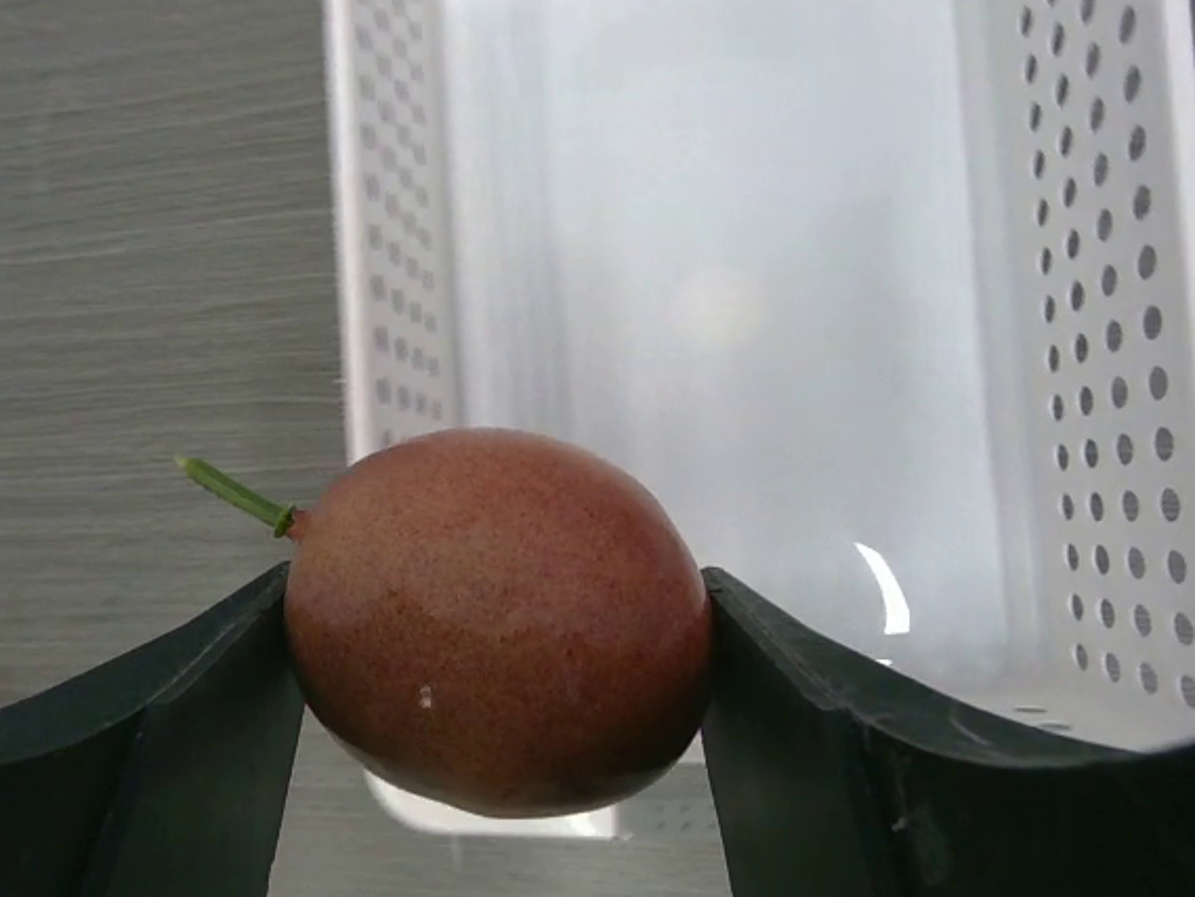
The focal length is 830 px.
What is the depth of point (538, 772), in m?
0.107
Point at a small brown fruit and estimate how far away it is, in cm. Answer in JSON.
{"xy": [481, 654], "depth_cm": 10.7}
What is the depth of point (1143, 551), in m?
0.207
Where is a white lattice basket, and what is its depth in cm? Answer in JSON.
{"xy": [692, 286], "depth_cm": 28.5}
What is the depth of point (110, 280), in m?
0.331
